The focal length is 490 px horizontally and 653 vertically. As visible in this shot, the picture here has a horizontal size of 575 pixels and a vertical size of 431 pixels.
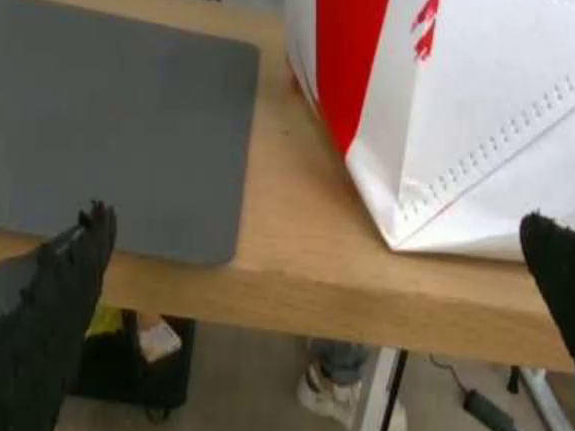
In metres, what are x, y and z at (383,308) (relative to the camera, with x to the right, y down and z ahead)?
(0.037, 0.027, 0.191)

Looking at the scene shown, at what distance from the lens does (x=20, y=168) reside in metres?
0.21

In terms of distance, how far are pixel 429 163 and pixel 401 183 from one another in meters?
0.01

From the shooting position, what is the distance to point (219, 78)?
0.40 meters

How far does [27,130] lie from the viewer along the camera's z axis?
0.816 feet

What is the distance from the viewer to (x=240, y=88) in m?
0.38

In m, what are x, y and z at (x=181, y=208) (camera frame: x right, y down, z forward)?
(-0.046, -0.002, 0.211)

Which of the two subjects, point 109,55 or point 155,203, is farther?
point 109,55

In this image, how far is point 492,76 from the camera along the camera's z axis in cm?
20.0

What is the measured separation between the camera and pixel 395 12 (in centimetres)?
20.6

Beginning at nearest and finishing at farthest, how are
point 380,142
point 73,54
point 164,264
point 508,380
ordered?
point 164,264
point 380,142
point 73,54
point 508,380

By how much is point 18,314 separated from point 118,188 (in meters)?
0.14

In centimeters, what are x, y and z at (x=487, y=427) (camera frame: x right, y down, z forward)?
(54.9, 43.7, 134.4)

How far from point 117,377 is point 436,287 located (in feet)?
3.53

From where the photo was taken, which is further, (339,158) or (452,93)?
(339,158)

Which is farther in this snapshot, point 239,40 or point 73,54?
point 239,40

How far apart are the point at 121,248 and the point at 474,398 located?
138.0 centimetres

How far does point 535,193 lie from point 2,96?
0.28 meters

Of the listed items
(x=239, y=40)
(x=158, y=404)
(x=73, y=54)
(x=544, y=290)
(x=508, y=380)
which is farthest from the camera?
(x=508, y=380)

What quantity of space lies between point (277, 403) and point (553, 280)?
3.858 ft

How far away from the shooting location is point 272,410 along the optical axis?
121.1cm

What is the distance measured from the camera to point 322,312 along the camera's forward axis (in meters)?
0.19

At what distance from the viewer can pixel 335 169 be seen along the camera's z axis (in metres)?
0.28
